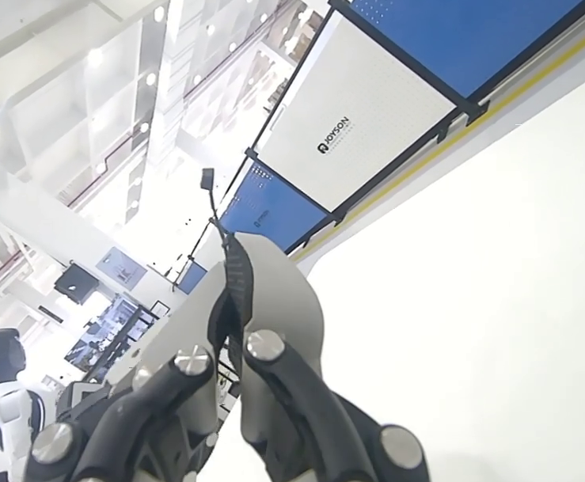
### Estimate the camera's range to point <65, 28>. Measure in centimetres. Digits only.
480

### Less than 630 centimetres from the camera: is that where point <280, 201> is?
Yes

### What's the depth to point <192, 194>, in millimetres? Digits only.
7204

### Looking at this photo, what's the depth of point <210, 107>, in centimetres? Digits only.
749

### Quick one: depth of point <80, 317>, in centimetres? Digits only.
481

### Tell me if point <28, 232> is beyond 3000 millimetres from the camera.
Yes

